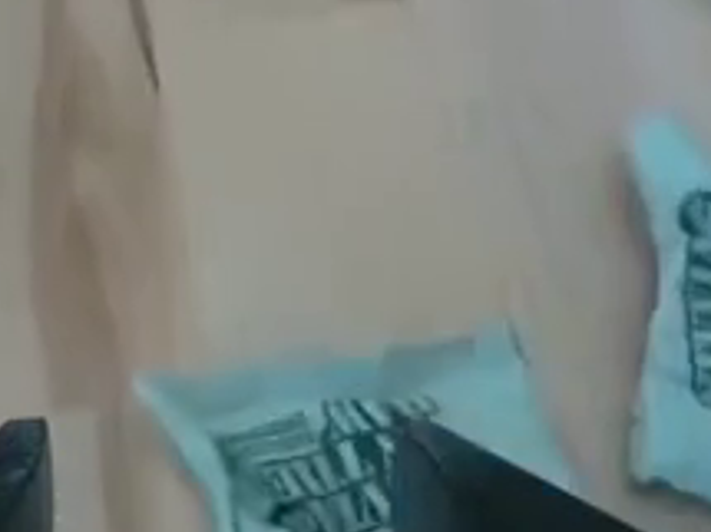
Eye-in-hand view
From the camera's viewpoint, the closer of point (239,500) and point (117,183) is point (239,500).
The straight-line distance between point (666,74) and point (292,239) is 6.9cm.
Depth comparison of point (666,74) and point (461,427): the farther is point (666,74).
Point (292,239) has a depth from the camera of 15.9cm.
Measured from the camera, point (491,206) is 16.8cm away.
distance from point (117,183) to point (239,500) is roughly 5.2cm
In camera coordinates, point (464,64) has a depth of 17.9cm.
